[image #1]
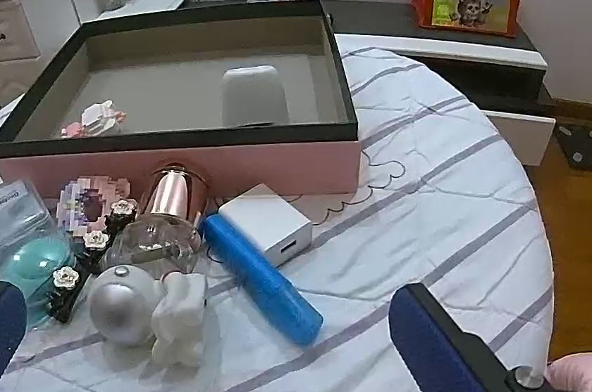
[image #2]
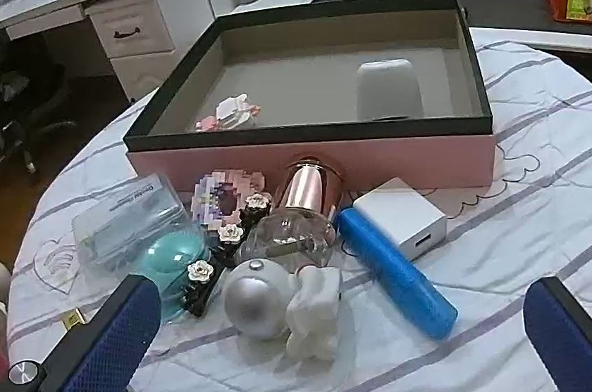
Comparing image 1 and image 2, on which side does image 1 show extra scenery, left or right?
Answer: Right
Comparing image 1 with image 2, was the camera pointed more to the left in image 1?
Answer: No
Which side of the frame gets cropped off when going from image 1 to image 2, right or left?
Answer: Right
